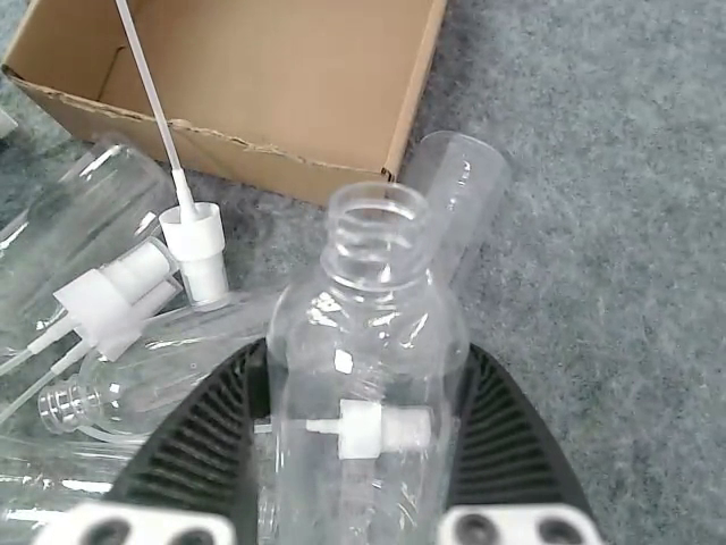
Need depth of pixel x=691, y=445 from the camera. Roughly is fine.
Around 21 cm.
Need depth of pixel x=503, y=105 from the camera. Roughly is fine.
Around 26 cm.
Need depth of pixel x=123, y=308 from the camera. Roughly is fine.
Around 20 cm.
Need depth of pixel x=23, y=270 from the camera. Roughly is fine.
Around 22 cm.
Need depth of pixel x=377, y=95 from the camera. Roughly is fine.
Around 26 cm.
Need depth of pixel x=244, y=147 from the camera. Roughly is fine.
Around 19 cm.
